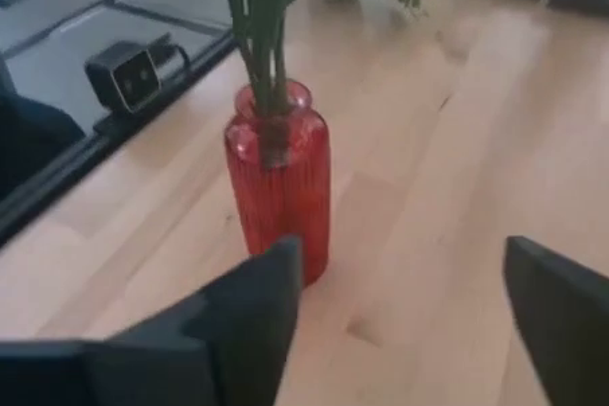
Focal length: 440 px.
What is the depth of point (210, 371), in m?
0.061
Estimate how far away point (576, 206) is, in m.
0.341
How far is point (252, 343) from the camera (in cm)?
7.6
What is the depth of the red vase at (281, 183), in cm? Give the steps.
Actual span ≈ 5.1 cm
Opposite edges: (233, 187), (329, 181)
Span in the image = sqrt((329 - 233)^2 + (187 - 181)^2) = 96 px
Distance from the camera = focal length * actual span / span in the image = 440 * 5.1 / 96 = 23.4 cm
